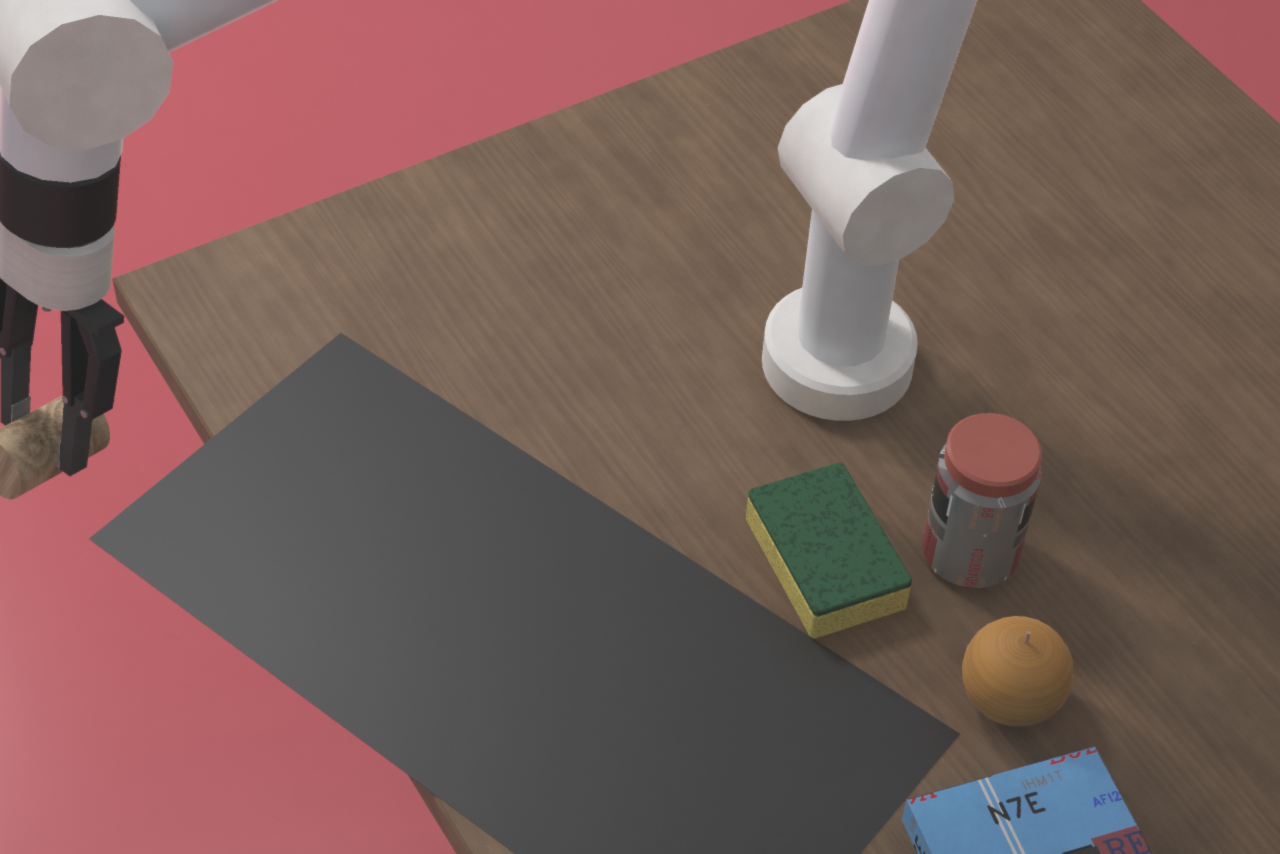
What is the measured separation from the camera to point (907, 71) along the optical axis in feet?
4.437

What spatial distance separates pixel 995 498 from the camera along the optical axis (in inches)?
54.97

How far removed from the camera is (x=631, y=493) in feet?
4.952

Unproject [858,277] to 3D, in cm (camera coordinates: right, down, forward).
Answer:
(14.2, -9.7, 147.6)

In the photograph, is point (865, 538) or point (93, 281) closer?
point (93, 281)

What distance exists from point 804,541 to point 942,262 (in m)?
0.308

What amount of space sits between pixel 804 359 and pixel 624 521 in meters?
0.171

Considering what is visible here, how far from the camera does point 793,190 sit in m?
1.702

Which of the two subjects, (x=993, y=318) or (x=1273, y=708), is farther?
(x=993, y=318)

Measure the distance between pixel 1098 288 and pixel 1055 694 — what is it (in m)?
0.394

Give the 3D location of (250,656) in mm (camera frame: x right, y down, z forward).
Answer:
(-243, 143, 1415)

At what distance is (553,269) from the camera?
5.383 feet

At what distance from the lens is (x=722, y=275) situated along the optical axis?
5.388 ft

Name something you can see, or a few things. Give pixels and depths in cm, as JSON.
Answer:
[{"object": "sponge", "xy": [828, 550], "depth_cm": 144.4}, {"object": "cylinder", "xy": [39, 448], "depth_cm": 126.9}]

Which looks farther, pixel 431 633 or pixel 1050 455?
pixel 1050 455

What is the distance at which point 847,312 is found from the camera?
1.501m

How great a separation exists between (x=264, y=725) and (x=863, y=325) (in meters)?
0.915

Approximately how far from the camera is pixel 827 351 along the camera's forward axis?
1535 millimetres
